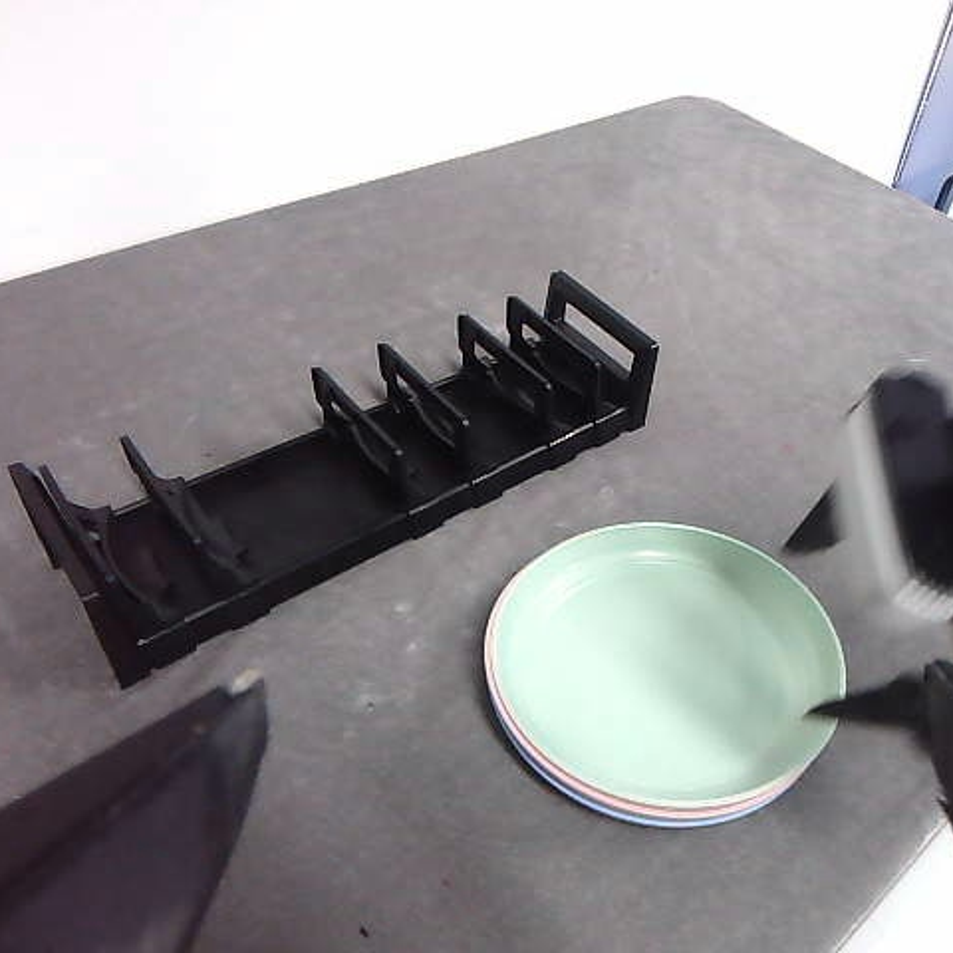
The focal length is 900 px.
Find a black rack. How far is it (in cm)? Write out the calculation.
Location: (344, 469)
Edge pixels: (68, 576), (607, 304)
Size in pixels = √((607 − 68)² + (576 − 304)²) = 604 px
Actual size ≈ 40.1 cm
Depth = focal length × actual size / size in pixels = 900 × 40.1 / 604 = 59.8 cm
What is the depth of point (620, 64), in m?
1.110
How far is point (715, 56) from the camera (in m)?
1.226
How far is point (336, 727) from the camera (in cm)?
50.0
